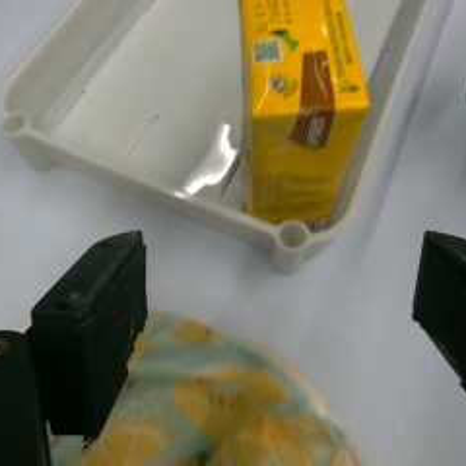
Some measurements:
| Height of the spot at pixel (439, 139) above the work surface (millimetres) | 0 |
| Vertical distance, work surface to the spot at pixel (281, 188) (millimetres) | 54 |
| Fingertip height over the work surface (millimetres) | 112 |
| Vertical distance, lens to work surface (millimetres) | 219 |
